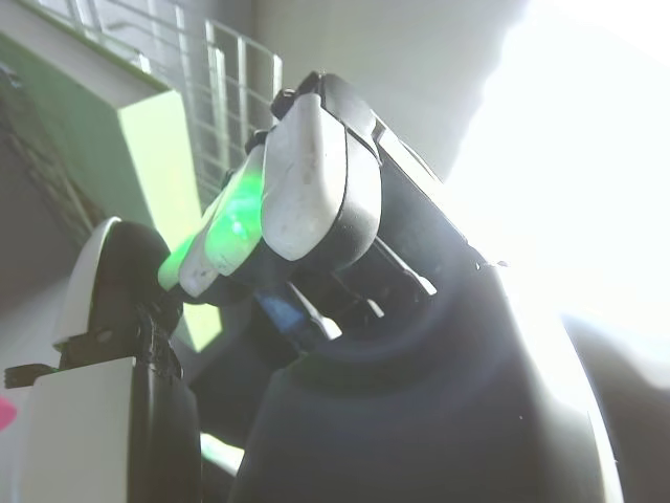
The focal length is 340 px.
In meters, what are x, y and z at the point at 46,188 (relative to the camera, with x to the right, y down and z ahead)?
(-0.242, -0.057, 0.262)

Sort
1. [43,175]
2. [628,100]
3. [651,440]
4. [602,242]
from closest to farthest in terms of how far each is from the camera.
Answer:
[43,175]
[628,100]
[602,242]
[651,440]

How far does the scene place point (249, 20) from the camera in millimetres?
363

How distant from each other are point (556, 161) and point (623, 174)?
7.7 centimetres

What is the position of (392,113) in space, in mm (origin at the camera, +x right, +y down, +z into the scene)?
(45, -177, 408)

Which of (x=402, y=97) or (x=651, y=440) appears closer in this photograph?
(x=402, y=97)

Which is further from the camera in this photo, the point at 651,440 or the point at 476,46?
the point at 651,440

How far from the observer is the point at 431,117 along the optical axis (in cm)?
40.1

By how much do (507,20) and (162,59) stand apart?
1.041 feet

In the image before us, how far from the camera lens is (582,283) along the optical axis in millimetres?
533

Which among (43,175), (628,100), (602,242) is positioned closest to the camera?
(43,175)

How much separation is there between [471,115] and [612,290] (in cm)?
37.2

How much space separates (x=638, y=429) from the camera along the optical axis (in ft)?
2.407

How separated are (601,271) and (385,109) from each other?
402 mm

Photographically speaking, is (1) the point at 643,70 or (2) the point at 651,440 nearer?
(1) the point at 643,70

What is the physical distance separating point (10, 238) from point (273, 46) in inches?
12.45

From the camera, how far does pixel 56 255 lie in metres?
0.307

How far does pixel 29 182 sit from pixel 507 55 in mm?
435

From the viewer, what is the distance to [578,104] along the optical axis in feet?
1.159

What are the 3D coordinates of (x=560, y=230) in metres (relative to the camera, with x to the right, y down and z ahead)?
(0.288, -0.043, 0.475)

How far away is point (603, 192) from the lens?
0.416 m

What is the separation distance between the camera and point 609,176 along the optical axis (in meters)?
0.400

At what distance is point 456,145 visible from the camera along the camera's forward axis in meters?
0.418
